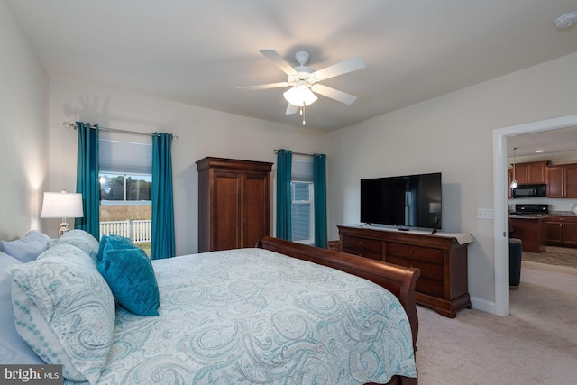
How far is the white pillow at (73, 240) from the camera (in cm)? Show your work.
Endpoints: (51, 241), (96, 256)
True size ≈ 31.0 cm
Size in pixels = √((96 − 51)² + (256 − 241)²) = 47 px
Focal length ≈ 270 px
Depth = focal length × true size / size in pixels = 270 × 31.0 / 47 = 178.1 cm
